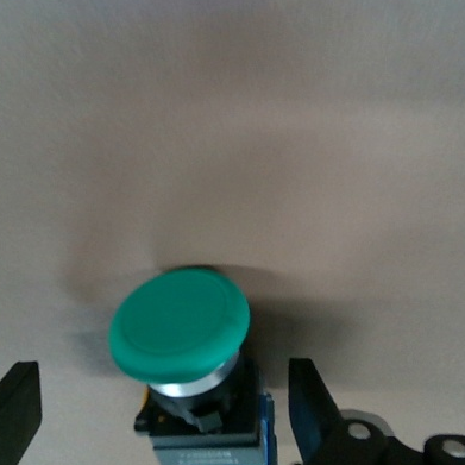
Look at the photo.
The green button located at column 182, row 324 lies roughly 2.2 inches from the fingertips.
